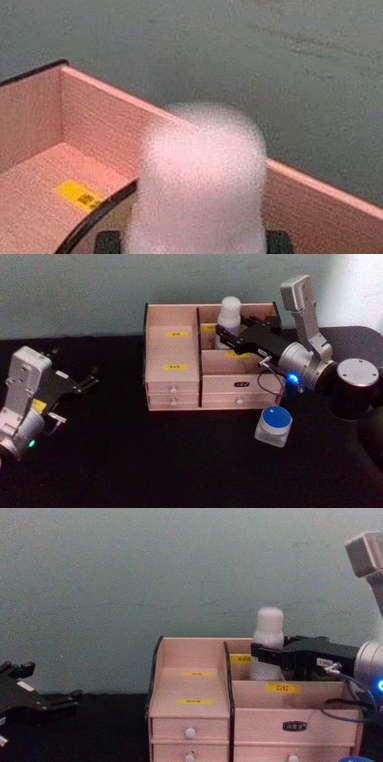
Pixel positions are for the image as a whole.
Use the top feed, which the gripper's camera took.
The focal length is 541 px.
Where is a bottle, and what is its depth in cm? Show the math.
Pixel: (196, 231)
Opposite edges: (124, 235), (266, 237)
Size in pixels = √((266 − 124)² + (237 − 235)²) = 142 px
Physical size ≈ 3.8 cm
Distance from the camera = focal length × physical size / size in pixels = 541 × 3.8 / 142 = 14.5 cm
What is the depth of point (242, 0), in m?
0.330
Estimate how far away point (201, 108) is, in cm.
38.2
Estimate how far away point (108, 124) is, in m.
0.313
